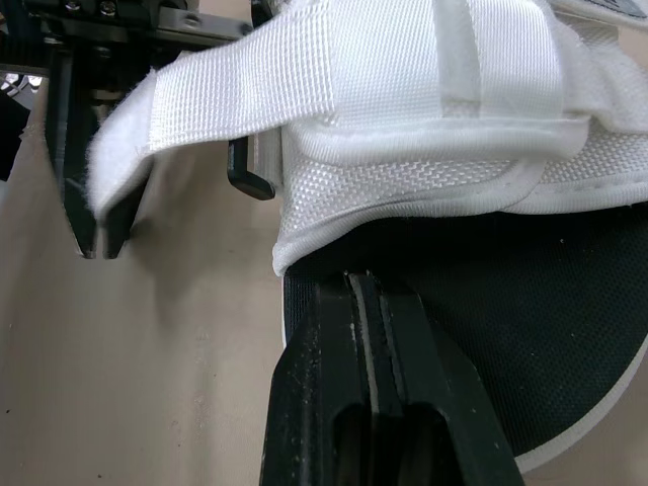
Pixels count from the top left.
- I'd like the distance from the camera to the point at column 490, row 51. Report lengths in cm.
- 7.2cm
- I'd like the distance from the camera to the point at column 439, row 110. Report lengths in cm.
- 7.2cm
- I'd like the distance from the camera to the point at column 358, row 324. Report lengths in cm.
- 6.8cm
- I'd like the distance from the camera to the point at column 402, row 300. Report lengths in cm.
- 7.4cm
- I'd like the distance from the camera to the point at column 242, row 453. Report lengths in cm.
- 11.0cm
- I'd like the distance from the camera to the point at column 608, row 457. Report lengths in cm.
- 8.3cm
